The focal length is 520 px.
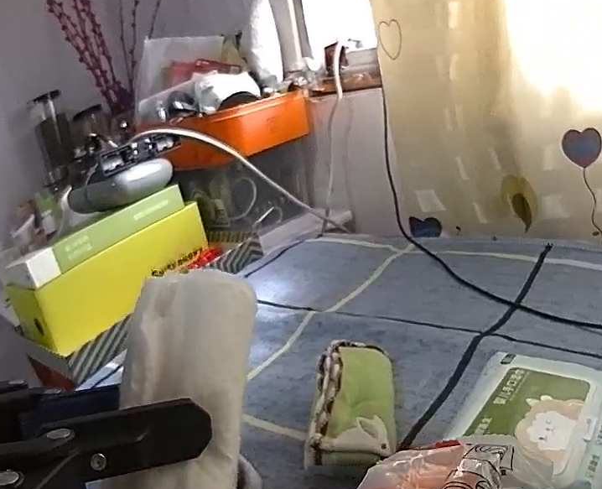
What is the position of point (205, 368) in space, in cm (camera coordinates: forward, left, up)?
(16.3, 3.2, -3.9)

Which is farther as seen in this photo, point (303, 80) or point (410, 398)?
point (303, 80)

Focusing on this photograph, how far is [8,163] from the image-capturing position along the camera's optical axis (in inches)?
42.70

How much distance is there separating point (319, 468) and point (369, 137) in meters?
0.599

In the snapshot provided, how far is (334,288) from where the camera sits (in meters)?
0.568

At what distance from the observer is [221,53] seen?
851 millimetres

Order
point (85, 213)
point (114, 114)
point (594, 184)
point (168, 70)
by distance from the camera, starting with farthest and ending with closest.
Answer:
1. point (114, 114)
2. point (168, 70)
3. point (85, 213)
4. point (594, 184)

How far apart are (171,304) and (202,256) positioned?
22.81 inches

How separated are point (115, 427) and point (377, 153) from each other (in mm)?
714

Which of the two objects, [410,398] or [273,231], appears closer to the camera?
[410,398]

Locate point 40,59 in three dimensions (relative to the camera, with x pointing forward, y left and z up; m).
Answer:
(1.086, 0.642, 0.476)

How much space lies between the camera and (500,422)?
0.220 metres

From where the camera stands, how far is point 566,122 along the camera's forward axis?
505mm

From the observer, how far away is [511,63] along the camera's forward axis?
0.525m

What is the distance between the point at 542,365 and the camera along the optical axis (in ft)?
0.881

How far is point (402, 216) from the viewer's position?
702mm

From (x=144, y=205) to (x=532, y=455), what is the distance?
596mm

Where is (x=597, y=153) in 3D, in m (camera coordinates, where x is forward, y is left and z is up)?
(0.499, -0.314, 0.116)

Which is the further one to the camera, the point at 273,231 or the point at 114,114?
the point at 114,114

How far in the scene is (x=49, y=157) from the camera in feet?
3.615

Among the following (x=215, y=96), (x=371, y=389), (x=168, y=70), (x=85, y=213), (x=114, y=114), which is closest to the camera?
(x=371, y=389)

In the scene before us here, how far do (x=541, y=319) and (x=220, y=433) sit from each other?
14.02 inches

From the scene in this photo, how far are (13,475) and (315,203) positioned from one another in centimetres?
82.3
